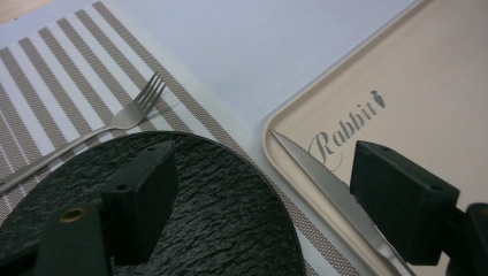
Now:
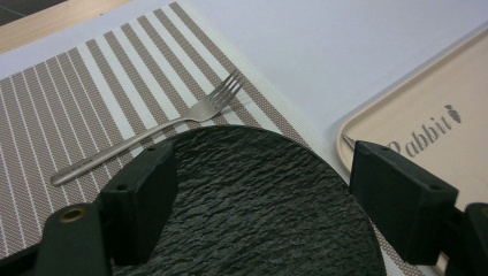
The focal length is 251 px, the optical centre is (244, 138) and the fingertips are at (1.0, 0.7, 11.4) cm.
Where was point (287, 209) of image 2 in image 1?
[212, 214]
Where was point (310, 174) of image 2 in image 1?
[232, 175]
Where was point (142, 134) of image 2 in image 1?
[63, 149]
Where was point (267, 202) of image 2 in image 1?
[192, 208]
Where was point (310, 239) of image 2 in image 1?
[234, 242]
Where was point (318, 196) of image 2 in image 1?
[241, 196]
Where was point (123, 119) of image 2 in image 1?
[42, 133]
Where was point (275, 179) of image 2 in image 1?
[199, 184]
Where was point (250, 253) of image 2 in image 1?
[175, 263]
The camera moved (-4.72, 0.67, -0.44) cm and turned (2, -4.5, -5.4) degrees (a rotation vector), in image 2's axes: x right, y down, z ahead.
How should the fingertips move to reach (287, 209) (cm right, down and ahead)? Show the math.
In image 1: (212, 214)
Lens distortion: small
Without the rotation = (212, 214) rotated by (-2, 4.5, 5.4) degrees = (224, 221)
Shift in x = 224 - 287 = -63 px
Pixels from centre = 224 - 244 = -20 px
Depth = (focal length · move right - pixels from centre · move ahead) / shift = (251 · (-4.72) - (-20) · (-0.44)) / (-63) = (-1184.72 - 8.8) / (-63) = -1193.52 / (-63) = 18.9 cm
Right of the camera = (x - centre x) · depth / focal length = (287 - 244) · 18.9 / 251 = 3.2 cm
Down from the camera = (y - centre y) · depth / focal length = (209 - 138) · 18.9 / 251 = 5.3 cm
From the fingertips = (right, down, depth) - fingertips = (3.2, 5.3, 18.9) - (1.0, 0.7, 11.4) = (2.2, 4.6, 7.5) cm
Would the fingertips close on that exact spot? no
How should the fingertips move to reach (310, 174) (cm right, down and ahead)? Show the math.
In image 1: (232, 175)
Lens distortion: small
Without the rotation = (232, 175) rotated by (-2, 4.5, 5.4) degrees = (248, 184)
Shift in x = 248 - 310 = -62 px
Pixels from centre = 248 - 244 = 4 px
Depth = (focal length · move right - pixels from centre · move ahead) / shift = (251 · (-4.72) - 4 · (-0.44)) / (-62) = (-1184.72 - (-1.76)) / (-62) = -1182.96 / (-62) = 19.1 cm
Right of the camera = (x - centre x) · depth / focal length = (310 - 244) · 19.1 / 251 = 5.0 cm
Down from the camera = (y - centre y) · depth / focal length = (174 - 138) · 19.1 / 251 = 2.7 cm
From the fingertips = (right, down, depth) - fingertips = (5.0, 2.7, 19.1) - (1.0, 0.7, 11.4) = (4.0, 2.0, 7.7) cm
Would the fingertips close on that exact spot? no
